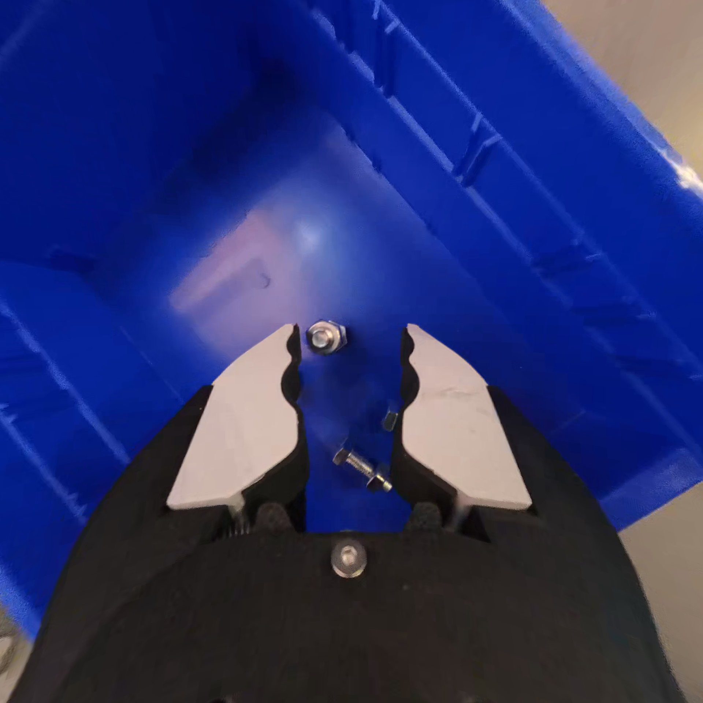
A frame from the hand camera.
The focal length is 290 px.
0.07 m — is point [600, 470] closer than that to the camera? nope
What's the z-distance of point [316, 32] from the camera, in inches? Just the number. 4.9
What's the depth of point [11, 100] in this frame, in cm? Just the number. 11.5
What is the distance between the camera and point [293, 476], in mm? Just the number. 72
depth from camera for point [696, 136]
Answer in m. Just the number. 0.146
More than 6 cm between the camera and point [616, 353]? yep
